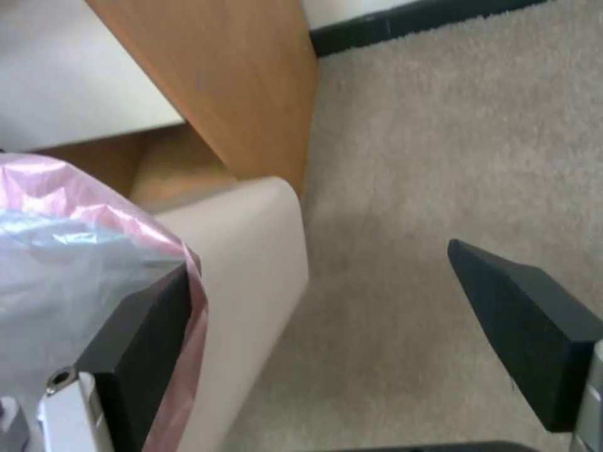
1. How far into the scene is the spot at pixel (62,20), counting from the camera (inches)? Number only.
9.6
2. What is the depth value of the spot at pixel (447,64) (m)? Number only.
0.540
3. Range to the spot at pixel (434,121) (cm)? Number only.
51.9
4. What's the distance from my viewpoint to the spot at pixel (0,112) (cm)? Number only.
36.8
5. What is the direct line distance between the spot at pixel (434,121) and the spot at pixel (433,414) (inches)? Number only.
13.6
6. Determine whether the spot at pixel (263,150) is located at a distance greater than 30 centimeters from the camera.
Yes
